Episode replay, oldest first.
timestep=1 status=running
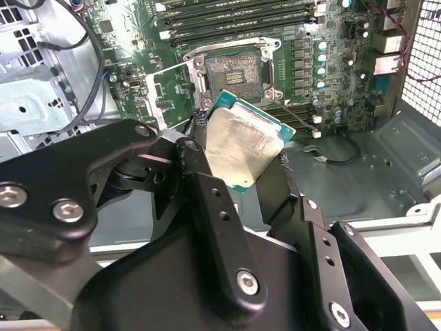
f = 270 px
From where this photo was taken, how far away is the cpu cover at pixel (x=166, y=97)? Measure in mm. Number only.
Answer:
316
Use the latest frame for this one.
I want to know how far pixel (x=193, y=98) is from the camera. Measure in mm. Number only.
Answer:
316
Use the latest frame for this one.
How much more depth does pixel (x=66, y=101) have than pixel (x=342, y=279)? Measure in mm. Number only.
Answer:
168
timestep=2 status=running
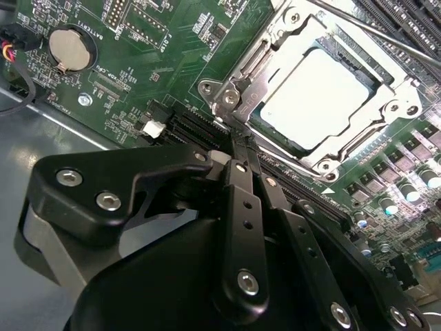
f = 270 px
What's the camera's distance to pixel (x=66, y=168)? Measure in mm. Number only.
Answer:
73
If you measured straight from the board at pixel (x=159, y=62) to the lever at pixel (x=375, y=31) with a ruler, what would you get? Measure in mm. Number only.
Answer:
103
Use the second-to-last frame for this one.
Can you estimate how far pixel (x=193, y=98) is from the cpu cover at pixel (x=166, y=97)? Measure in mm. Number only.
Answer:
30
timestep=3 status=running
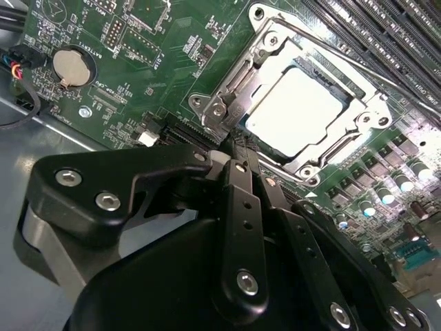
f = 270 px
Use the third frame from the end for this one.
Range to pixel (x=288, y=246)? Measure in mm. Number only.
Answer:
93
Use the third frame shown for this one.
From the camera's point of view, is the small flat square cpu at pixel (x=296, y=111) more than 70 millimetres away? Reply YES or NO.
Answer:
YES
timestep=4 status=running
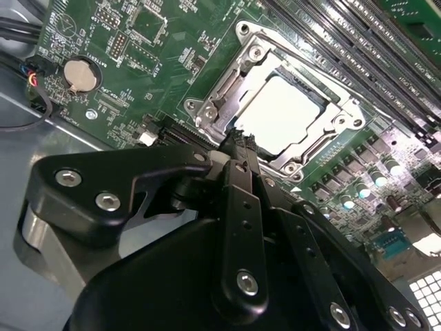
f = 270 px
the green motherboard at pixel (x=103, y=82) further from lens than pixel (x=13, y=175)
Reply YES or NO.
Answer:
YES
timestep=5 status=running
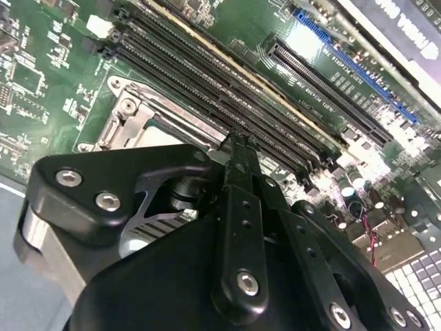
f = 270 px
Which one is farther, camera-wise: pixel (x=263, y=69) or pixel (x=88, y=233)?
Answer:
pixel (x=263, y=69)
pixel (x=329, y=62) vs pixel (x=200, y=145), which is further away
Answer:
pixel (x=200, y=145)
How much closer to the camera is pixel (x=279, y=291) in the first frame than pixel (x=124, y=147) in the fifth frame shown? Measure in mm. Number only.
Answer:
102
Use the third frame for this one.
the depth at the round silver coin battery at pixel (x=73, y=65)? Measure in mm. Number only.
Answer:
146
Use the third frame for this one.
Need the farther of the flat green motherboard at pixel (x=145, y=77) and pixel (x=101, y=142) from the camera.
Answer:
pixel (x=101, y=142)
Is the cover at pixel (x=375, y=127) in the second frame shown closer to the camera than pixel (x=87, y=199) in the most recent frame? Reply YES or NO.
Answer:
NO
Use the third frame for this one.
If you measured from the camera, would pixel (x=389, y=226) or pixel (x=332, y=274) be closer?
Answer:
pixel (x=332, y=274)
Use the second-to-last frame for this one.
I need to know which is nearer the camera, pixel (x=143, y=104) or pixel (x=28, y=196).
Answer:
pixel (x=28, y=196)
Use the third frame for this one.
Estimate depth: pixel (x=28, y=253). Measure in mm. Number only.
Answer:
76
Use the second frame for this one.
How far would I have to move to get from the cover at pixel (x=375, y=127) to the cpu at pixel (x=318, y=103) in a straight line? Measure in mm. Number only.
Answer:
38
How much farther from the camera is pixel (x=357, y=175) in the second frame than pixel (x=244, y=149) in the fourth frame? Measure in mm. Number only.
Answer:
25
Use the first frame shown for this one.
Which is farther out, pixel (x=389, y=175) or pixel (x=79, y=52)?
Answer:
pixel (x=79, y=52)
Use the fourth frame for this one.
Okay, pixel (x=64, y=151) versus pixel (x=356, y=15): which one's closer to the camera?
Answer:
pixel (x=356, y=15)
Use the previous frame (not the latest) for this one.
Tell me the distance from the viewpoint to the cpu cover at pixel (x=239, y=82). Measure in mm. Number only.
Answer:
162
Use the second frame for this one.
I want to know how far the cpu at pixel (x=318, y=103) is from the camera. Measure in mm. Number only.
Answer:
137
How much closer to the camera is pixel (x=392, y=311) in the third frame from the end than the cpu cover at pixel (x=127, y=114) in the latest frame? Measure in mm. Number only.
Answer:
86
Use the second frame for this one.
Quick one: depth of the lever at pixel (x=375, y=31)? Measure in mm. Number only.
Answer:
122
